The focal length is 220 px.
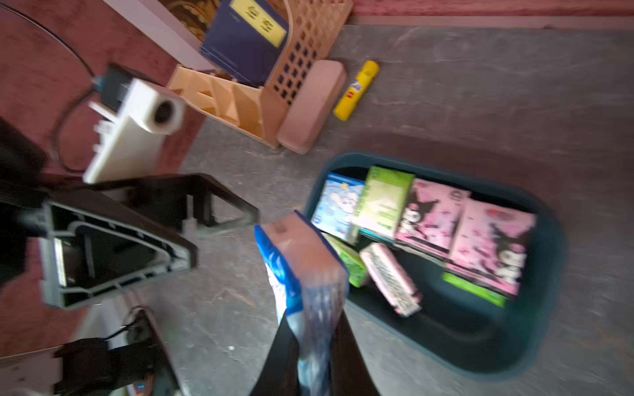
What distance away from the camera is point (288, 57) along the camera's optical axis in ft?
1.264

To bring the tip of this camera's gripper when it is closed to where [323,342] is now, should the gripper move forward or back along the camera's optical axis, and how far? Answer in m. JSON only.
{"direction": "back", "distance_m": 0.024}

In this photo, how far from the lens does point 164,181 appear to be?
0.199 metres

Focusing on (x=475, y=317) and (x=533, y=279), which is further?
(x=475, y=317)

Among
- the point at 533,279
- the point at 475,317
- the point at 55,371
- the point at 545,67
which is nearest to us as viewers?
the point at 533,279

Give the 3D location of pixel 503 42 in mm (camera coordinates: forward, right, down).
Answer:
(298, 257, -189)

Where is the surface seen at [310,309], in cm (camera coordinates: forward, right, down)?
(7.0, -0.1, 3.4)

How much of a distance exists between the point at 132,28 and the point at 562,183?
2.520 feet

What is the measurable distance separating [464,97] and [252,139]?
38.7 cm

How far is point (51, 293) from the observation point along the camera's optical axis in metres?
0.130

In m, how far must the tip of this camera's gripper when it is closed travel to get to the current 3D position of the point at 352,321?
0.238

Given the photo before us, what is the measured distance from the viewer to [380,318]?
0.747ft

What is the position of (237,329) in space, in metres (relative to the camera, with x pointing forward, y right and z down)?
(0.380, -0.128, 0.216)

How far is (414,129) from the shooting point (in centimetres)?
32.5

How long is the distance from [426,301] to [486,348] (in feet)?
0.203

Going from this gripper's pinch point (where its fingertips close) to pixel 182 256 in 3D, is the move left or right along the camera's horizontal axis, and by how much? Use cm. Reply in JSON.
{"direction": "left", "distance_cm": 7.9}

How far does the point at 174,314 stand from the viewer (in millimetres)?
461

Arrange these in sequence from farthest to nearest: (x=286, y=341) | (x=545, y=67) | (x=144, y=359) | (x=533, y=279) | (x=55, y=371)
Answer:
(x=144, y=359)
(x=55, y=371)
(x=545, y=67)
(x=533, y=279)
(x=286, y=341)

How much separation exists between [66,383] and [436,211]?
554mm

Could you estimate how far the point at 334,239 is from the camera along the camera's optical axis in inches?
11.56

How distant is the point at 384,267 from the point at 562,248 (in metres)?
0.143

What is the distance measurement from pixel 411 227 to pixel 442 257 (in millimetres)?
39

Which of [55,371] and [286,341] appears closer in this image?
[286,341]

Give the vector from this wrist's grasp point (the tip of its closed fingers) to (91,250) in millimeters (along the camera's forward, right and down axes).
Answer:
(39, -135, -18)

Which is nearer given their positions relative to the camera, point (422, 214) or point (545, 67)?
point (422, 214)

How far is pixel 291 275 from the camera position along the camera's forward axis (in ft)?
0.236

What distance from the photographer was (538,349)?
6.74 inches
